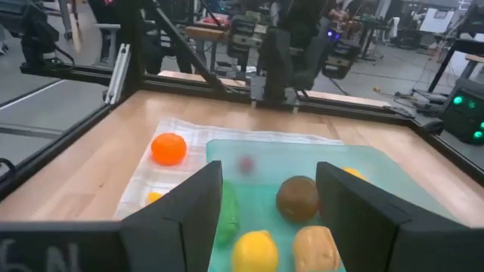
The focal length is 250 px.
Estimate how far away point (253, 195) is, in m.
0.339
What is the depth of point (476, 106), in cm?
258.9
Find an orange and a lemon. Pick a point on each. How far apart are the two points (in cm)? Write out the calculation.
Orange: at (169, 144), depth ≈ 36.0 cm
Lemon: at (254, 254), depth ≈ 21.4 cm
Offset across the image ≈ 14.8 cm
Depth offset = 36.0 - 21.4 = 14.6 cm
Distance = sqrt(offset across the image^2 + depth offset^2) = sqrt(14.8^2 + 14.6^2) = 20.8 cm
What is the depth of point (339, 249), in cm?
8.4
